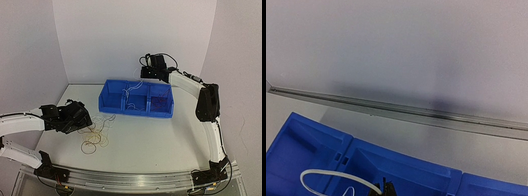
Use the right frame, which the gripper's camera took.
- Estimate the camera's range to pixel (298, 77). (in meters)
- approximately 0.458 m
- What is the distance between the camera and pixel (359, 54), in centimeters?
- approximately 31.9 cm
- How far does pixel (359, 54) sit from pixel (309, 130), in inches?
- approximately 6.9 in
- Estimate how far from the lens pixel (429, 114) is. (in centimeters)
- approximately 38.4 cm
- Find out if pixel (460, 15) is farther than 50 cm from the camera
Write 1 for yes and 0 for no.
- 0
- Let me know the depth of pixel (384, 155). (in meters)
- approximately 0.214 m
